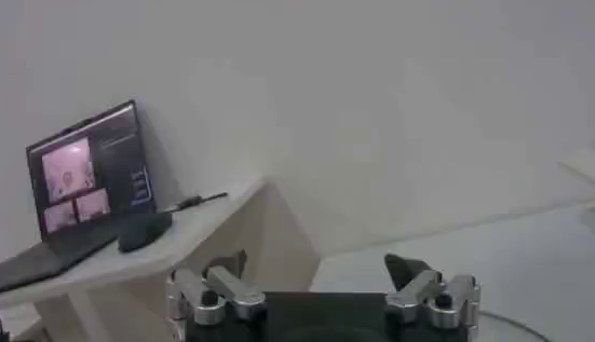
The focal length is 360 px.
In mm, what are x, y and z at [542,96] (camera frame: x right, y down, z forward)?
(401, -122, 576)

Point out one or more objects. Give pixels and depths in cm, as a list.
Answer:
- laptop [89,176]: 84.1 cm

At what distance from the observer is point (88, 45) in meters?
0.812

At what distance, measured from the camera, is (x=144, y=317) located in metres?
0.960

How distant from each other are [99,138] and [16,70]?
30.9cm

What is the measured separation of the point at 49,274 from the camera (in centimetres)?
53.8

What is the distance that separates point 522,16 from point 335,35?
0.300 meters

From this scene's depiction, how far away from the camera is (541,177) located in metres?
0.605

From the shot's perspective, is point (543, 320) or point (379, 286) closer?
point (543, 320)

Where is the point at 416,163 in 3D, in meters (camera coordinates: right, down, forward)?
(0.221, -0.014, 0.661)

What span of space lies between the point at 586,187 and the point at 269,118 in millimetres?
573

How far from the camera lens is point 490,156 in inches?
24.43

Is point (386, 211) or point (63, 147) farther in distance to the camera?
point (63, 147)

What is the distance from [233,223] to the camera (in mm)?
808

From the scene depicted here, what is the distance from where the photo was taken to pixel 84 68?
831 mm

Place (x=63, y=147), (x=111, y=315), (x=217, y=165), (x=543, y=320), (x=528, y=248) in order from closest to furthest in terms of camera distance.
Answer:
(x=543, y=320) → (x=528, y=248) → (x=217, y=165) → (x=63, y=147) → (x=111, y=315)

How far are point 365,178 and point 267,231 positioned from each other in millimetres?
251

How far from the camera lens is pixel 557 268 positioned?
46.8 cm
